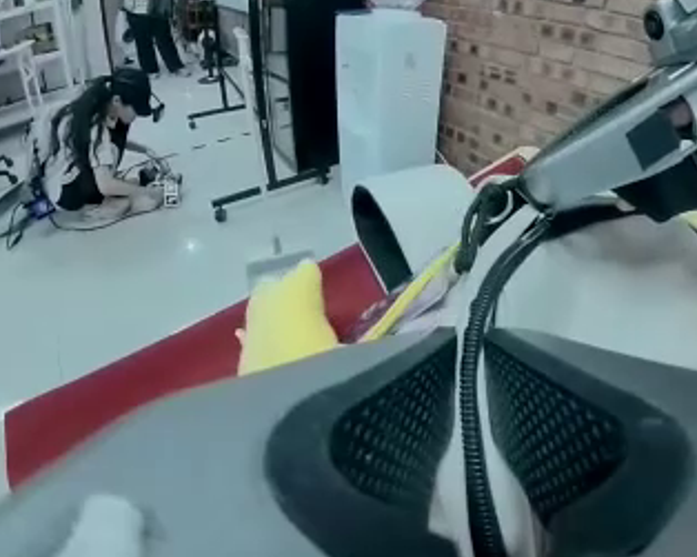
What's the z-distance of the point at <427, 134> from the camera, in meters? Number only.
1.132

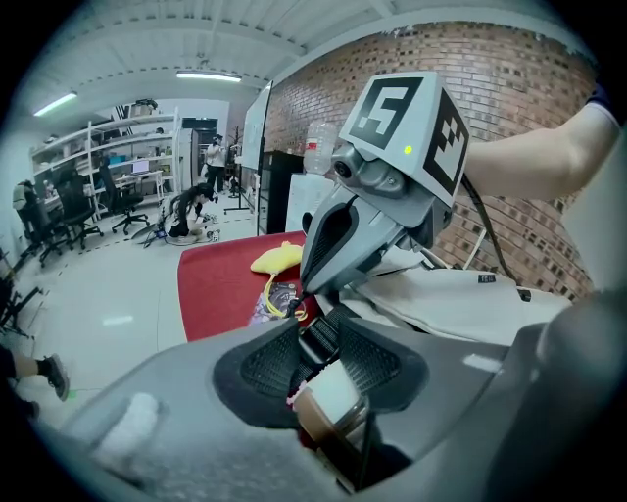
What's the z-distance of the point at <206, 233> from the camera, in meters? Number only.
1.620

